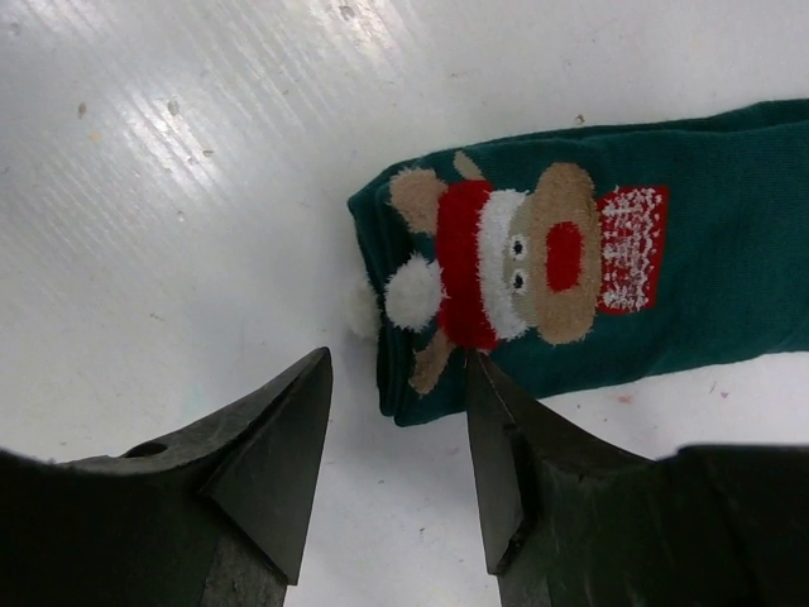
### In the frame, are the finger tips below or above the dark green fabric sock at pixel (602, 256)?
Below.

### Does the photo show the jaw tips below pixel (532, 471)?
No.

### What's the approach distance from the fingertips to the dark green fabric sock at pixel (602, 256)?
Approx. 3.2 centimeters.

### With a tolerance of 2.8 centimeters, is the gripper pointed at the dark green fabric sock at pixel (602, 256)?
No

